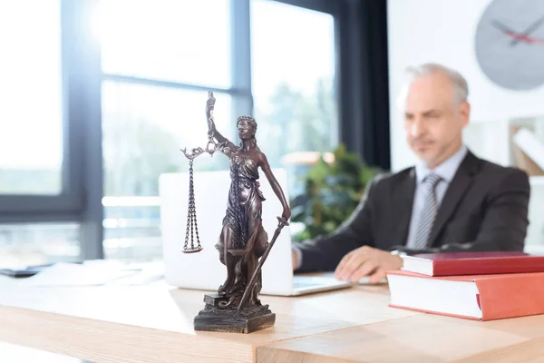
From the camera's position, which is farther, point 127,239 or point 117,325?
point 127,239

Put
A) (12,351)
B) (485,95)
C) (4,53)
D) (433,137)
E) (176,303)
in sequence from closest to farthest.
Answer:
(176,303)
(12,351)
(433,137)
(4,53)
(485,95)

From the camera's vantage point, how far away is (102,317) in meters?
1.23

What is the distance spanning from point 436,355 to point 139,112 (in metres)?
3.31

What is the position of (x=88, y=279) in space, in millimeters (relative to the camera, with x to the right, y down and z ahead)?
(-458, 246, 1767)

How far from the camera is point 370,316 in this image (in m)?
1.20

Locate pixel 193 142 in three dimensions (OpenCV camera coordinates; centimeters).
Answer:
(-46, -23, 419)

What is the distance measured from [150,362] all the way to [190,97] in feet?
10.5

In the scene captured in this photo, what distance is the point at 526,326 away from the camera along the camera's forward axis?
3.62 feet

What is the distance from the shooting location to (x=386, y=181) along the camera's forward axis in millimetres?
2631

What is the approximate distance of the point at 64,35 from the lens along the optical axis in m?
3.69

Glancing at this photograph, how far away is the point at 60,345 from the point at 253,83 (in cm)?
337

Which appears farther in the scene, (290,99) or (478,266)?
(290,99)

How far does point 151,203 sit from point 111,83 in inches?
27.8

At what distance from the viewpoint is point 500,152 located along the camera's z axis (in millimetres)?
3930

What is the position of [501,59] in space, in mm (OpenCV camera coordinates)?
(1352, -717, 4160)

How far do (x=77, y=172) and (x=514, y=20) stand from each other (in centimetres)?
261

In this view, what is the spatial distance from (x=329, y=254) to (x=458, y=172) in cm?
57

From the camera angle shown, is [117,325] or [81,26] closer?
[117,325]

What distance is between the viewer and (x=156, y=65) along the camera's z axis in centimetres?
405

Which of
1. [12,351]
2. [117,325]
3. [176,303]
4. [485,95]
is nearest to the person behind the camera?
[117,325]

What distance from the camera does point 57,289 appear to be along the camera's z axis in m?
1.66

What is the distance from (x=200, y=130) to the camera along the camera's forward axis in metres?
4.20
